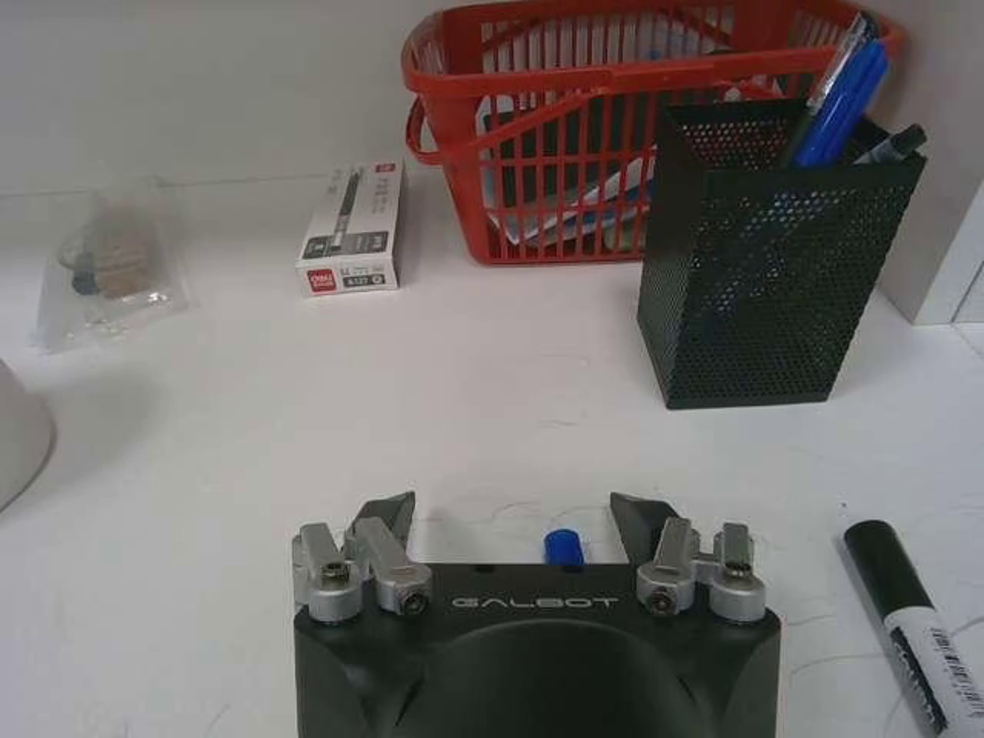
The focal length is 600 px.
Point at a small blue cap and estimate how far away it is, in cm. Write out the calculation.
Location: (560, 546)
Endpoints: (545, 547), (583, 547)
Size in pixels = 583 - 545 = 38 px
True size ≈ 1.3 cm
Depth = focal length * true size / size in pixels = 600 * 1.3 / 38 = 20.5 cm
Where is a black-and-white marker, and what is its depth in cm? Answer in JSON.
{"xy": [915, 621], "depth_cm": 17.7}
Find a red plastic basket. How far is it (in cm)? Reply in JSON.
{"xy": [540, 123], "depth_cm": 29.5}
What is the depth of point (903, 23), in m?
0.30
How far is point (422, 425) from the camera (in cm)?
27.3
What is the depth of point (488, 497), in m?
0.24
